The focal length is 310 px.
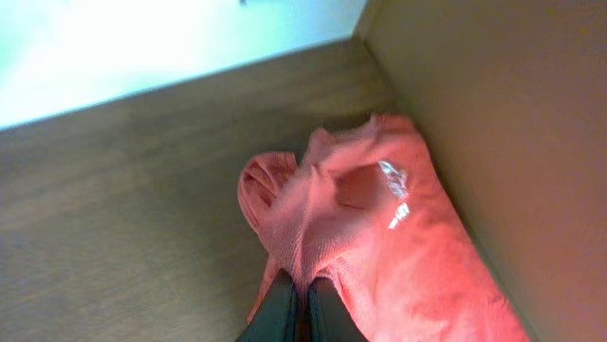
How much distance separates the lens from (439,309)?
1.444 ft

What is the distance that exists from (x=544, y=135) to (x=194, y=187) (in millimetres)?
449

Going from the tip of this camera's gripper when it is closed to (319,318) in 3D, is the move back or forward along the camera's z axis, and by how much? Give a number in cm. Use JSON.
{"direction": "back", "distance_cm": 3.3}

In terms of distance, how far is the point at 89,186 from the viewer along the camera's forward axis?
0.430 meters

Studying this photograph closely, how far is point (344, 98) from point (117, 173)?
0.380 metres

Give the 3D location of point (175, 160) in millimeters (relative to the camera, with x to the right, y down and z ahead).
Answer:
(-188, -15, 462)

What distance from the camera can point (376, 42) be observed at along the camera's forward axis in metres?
0.566

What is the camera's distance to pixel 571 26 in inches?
11.55

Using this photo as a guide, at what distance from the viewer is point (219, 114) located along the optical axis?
495 mm

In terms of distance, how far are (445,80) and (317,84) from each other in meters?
0.206

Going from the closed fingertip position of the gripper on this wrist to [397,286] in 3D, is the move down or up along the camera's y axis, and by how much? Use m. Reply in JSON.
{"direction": "down", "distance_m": 0.132}

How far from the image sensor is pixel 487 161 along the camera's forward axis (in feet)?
1.391

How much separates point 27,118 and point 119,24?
0.216 metres

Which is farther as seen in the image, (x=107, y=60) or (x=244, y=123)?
(x=244, y=123)

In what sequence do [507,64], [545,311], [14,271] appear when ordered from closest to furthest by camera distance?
[507,64], [14,271], [545,311]

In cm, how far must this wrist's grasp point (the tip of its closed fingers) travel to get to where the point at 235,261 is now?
36.0

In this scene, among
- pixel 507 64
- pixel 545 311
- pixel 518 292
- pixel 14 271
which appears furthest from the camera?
pixel 518 292

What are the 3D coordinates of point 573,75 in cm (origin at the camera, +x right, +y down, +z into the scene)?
(27.0, -9.4, 30.2)

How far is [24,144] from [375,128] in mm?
520

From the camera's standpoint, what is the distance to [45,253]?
397 mm

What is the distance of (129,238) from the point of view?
418 mm

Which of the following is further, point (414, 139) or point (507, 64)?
point (414, 139)

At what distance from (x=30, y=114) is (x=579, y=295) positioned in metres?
0.762

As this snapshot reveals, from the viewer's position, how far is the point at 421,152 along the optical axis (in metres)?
0.510

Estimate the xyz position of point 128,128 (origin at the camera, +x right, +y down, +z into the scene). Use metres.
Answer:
(-0.261, -0.063, 0.464)

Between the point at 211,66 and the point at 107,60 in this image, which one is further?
the point at 211,66

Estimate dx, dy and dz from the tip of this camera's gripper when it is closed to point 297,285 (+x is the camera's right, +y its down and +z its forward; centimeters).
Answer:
(-0.1, -0.4, -1.3)
